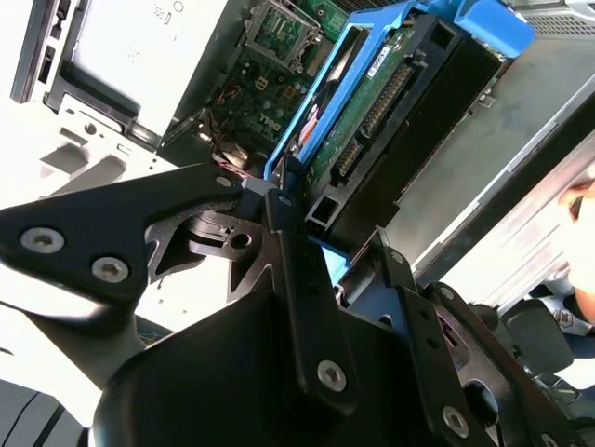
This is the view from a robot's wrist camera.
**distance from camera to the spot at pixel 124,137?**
about 0.268 metres

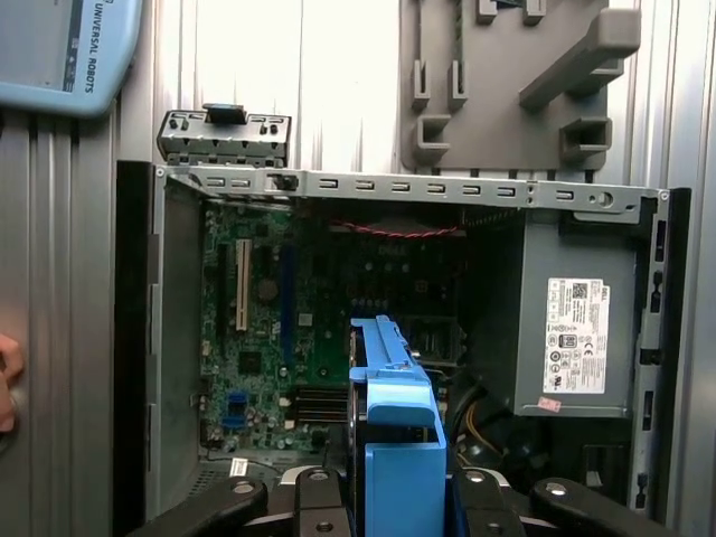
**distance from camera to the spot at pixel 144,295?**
about 0.269 metres

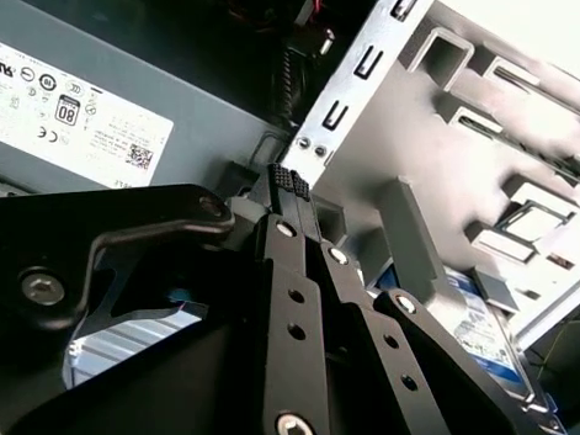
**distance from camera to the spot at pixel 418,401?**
about 0.082 metres

